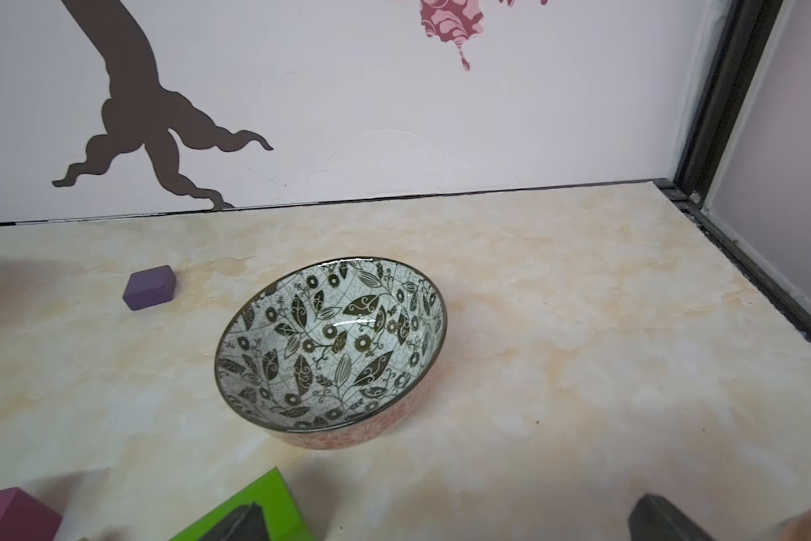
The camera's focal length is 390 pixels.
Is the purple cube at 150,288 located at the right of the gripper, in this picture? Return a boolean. false
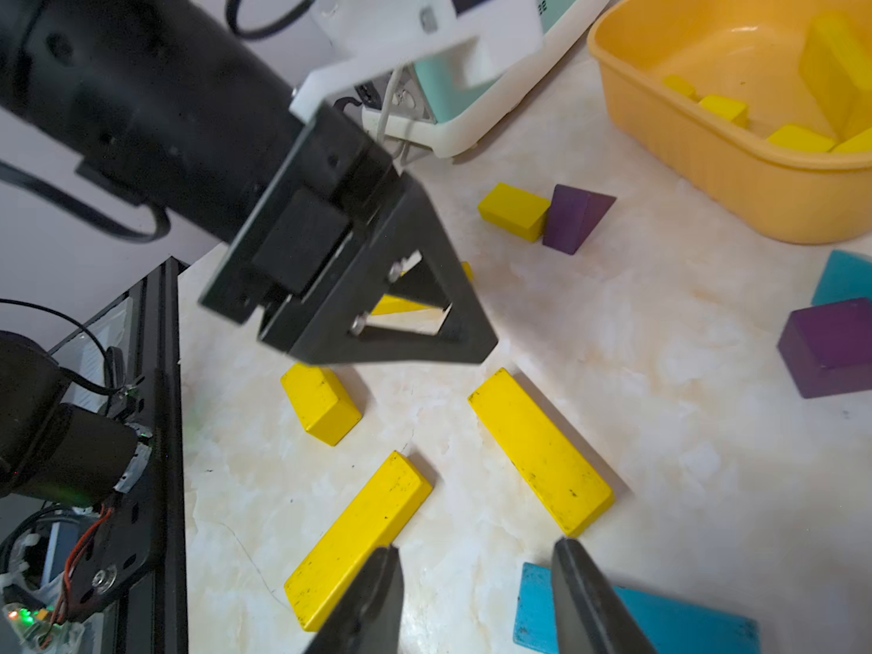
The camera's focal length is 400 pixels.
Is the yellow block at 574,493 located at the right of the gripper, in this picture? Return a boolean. true
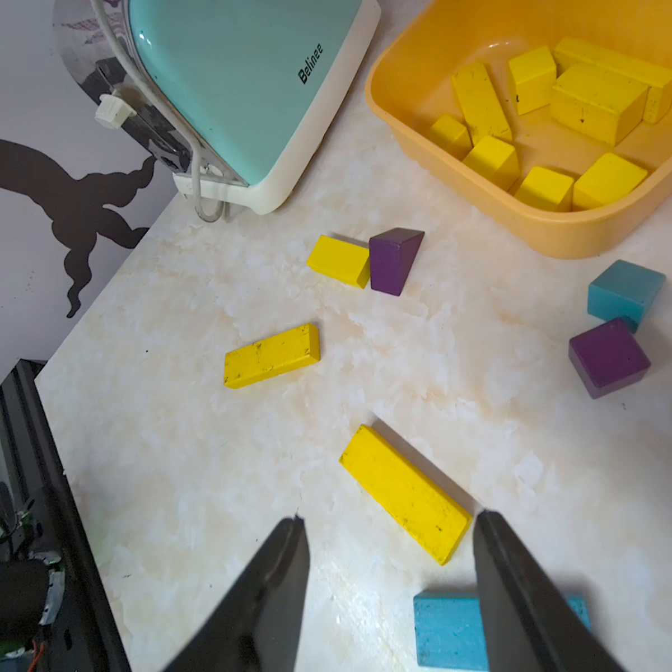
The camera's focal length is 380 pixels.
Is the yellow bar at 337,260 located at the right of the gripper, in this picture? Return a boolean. false
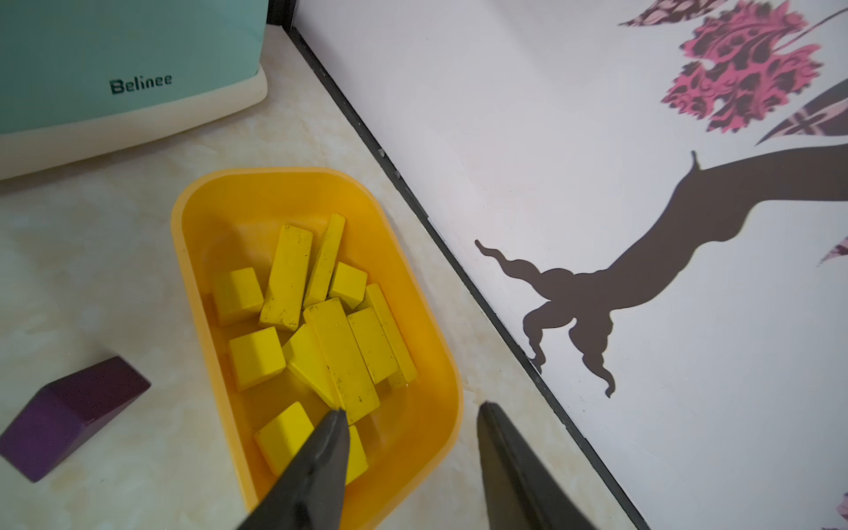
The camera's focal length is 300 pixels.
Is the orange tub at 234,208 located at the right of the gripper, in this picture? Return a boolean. false
